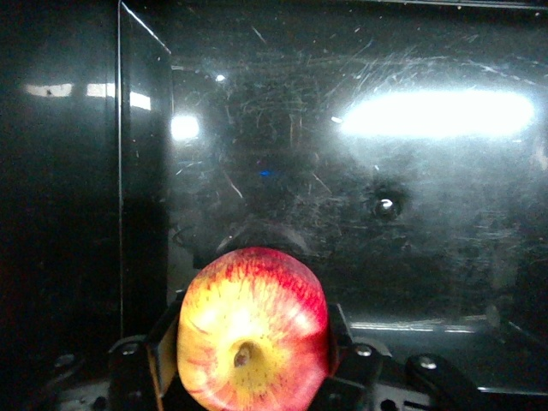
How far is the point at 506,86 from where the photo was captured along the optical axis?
17.6cm

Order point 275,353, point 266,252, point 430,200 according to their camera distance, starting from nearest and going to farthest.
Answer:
1. point 275,353
2. point 266,252
3. point 430,200

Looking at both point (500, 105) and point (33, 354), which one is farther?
point (500, 105)

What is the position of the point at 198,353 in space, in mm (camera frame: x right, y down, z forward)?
(-30, 55, 126)

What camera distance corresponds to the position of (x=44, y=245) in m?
0.133

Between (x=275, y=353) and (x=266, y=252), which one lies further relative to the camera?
(x=266, y=252)

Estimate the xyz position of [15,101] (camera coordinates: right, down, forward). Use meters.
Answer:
(-0.092, -0.038, 0.116)

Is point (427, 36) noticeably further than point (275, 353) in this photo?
Yes

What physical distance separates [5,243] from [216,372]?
8.9 centimetres

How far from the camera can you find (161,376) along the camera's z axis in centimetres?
9.4

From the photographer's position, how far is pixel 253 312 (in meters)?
0.128

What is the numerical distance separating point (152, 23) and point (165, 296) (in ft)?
0.496

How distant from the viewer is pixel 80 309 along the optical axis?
0.524 ft

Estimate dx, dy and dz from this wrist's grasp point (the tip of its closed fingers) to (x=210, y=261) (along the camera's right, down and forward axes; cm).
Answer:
(-2.8, -3.2, 2.7)

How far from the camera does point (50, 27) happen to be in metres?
0.131

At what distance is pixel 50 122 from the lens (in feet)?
0.436

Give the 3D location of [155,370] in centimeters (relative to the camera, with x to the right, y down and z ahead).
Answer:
(-4.1, 5.5, 11.2)

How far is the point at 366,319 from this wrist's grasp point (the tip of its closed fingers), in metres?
0.071

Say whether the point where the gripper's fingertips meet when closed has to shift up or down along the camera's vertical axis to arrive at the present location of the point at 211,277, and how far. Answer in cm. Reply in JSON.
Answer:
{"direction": "up", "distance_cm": 3.4}

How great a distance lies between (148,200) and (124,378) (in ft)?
0.354

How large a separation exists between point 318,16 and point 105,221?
156mm

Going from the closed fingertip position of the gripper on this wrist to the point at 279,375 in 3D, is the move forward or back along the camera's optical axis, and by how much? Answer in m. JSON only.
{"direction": "back", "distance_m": 0.035}

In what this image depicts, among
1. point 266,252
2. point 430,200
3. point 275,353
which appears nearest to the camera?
point 275,353

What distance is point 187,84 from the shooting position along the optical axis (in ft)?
0.586

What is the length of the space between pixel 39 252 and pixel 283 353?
0.342 feet

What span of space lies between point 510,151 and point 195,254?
0.185m

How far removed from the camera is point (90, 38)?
15.5 centimetres
